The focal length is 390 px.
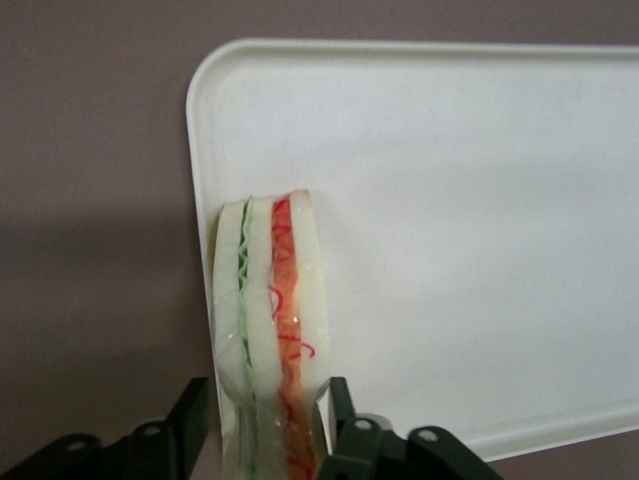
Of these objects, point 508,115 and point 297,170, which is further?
point 508,115

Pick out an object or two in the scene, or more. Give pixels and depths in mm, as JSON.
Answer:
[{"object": "sandwich", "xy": [272, 290], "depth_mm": 143}]

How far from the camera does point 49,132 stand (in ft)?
0.612

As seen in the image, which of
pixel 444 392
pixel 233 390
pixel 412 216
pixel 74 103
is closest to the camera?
pixel 233 390

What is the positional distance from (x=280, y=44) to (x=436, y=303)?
17.6 centimetres

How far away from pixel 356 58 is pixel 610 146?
0.596ft

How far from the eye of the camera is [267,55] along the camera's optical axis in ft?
0.648

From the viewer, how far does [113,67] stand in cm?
18.7

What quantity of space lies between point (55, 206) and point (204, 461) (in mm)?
170

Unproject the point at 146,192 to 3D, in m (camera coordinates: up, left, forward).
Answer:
(0.027, 0.091, 0.200)

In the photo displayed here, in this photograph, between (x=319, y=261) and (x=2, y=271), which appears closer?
(x=319, y=261)

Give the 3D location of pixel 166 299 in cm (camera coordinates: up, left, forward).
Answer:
(-3.0, 8.6, 21.3)

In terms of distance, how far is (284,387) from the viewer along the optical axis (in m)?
0.137

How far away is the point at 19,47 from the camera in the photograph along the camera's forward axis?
17.8cm

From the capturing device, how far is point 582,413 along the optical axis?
0.291 meters

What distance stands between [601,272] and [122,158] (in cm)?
31.5

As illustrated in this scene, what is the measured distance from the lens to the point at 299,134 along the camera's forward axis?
0.209 metres

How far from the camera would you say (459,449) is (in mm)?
98
